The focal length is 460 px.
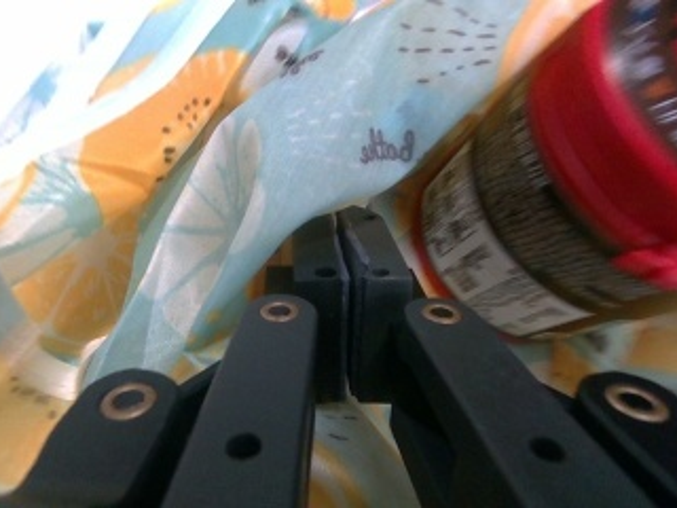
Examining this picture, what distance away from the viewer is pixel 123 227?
0.309ft

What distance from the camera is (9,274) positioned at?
0.087 metres

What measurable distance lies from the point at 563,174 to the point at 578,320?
0.134 ft

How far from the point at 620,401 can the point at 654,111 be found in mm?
45

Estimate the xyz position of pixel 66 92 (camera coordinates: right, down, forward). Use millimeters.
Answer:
(-61, -36, 98)

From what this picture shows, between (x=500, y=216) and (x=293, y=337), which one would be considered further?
(x=500, y=216)

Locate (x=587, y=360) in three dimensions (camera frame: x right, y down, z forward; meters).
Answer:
(0.073, 0.032, 0.141)

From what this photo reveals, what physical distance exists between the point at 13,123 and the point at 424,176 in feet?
0.336

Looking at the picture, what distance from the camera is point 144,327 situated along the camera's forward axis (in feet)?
0.292

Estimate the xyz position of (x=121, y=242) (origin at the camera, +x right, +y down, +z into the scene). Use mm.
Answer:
(-47, -3, 95)

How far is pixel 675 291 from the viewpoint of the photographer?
0.086 metres

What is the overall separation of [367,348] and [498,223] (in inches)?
1.64

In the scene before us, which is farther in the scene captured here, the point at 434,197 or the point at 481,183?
the point at 434,197

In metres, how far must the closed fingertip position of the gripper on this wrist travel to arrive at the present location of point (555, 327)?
0.054

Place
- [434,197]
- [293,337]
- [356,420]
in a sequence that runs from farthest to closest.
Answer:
[434,197], [356,420], [293,337]

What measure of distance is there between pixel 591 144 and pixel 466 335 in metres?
0.039

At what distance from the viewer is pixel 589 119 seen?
7.9 cm

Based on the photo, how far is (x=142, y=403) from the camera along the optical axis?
59 mm

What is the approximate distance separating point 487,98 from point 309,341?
73 millimetres

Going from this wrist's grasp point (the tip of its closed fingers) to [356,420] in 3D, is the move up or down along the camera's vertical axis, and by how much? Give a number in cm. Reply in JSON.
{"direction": "down", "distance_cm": 3.1}

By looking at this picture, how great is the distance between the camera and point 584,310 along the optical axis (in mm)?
102

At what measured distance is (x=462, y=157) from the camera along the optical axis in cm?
11.4

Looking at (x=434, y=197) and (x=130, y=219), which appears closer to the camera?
(x=130, y=219)

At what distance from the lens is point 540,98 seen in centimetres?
8.9

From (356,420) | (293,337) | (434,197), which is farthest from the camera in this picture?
(434,197)

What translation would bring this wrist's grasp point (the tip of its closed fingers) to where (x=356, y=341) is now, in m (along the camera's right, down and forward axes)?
(0.002, 0.014, -0.027)

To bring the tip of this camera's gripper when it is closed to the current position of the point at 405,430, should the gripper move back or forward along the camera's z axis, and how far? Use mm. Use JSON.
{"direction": "back", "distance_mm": 35}
